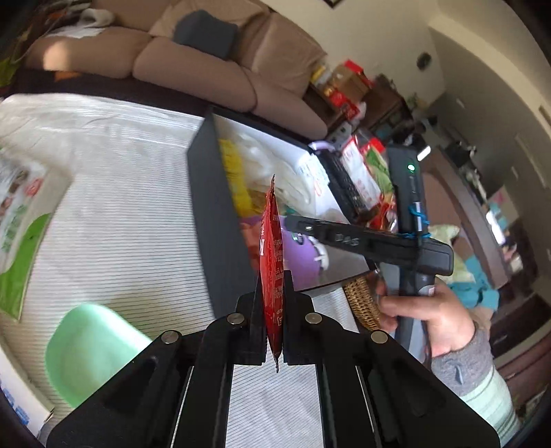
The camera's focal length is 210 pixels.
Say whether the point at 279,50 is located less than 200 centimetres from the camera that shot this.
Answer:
yep
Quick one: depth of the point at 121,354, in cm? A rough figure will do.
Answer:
15 centimetres
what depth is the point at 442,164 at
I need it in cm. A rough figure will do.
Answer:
147 centimetres
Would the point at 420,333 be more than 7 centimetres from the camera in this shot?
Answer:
yep
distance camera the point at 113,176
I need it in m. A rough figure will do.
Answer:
0.26 metres
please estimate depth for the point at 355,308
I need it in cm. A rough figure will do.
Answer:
42 centimetres
